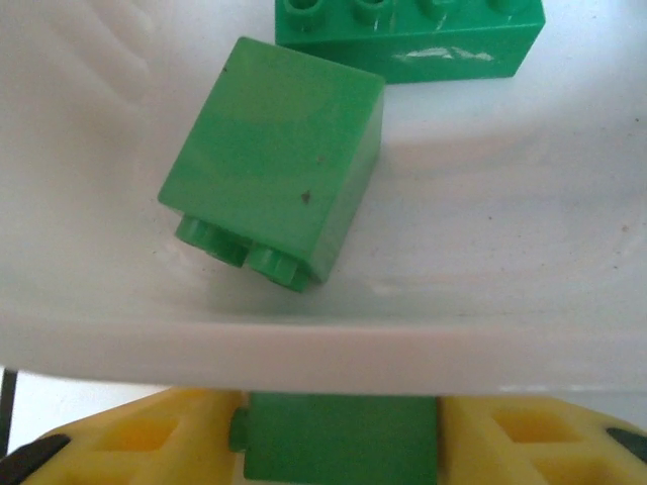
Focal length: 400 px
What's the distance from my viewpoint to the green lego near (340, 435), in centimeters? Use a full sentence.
The depth of the green lego near (340, 435) is 6.9 cm.

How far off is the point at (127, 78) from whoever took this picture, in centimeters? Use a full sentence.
The point at (127, 78) sits 10.8 cm from the camera.

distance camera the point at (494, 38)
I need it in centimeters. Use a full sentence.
Measured from the camera, the point at (494, 38) is 9.6 cm away.

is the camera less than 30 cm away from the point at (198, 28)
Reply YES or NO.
YES

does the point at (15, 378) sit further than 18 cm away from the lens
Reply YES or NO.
NO

